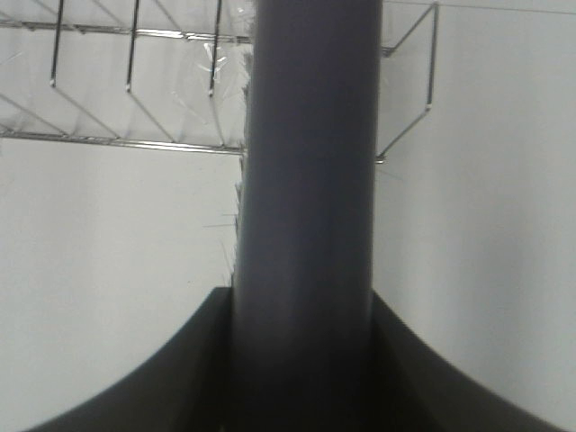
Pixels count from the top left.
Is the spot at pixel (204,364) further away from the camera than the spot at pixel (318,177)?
no
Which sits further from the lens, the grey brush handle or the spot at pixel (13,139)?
the spot at pixel (13,139)
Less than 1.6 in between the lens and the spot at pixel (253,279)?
no
